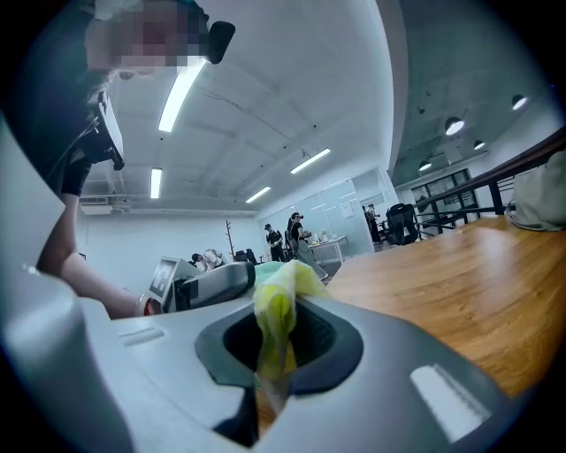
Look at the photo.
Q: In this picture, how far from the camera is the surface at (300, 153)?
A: Close to 3844 mm.
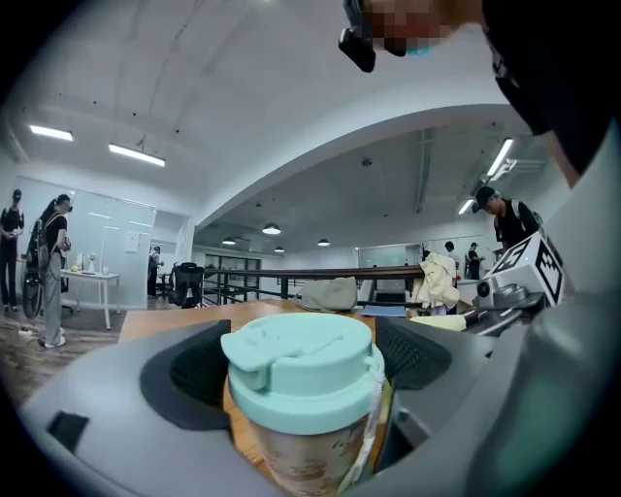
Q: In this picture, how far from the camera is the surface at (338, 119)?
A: Close to 1167 mm.
